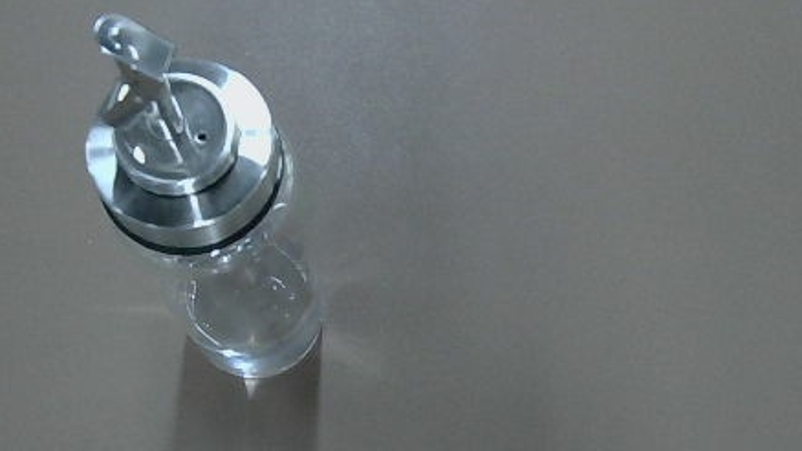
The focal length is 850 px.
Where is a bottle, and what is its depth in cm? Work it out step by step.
Pixel: (191, 169)
Endpoints: (121, 231), (286, 144)
Span in the image = √((286 − 121)² + (231 − 144)²) = 187 px
True span ≈ 5.1 cm
Distance = focal length × true span ÷ span in the image = 850 × 5.1 ÷ 187 = 23.2 cm
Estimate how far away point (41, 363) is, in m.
0.38
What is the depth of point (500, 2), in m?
0.42
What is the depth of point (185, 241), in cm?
22.7
